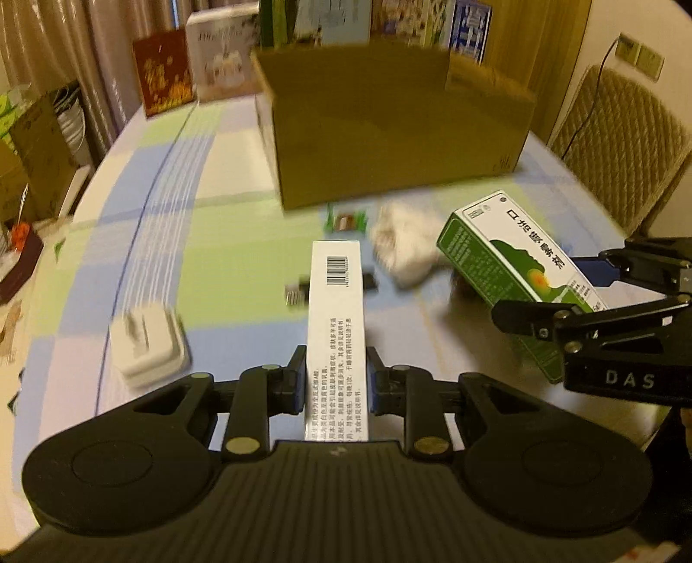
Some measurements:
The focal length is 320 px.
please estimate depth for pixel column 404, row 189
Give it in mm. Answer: 375 millimetres
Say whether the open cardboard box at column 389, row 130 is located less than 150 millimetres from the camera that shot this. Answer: no
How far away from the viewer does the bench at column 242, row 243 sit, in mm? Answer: 320 millimetres
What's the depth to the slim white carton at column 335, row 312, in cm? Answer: 14.8 centimetres
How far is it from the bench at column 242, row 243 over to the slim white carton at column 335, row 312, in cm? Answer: 20.4 centimetres
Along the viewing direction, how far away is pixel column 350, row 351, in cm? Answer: 13.6 centimetres
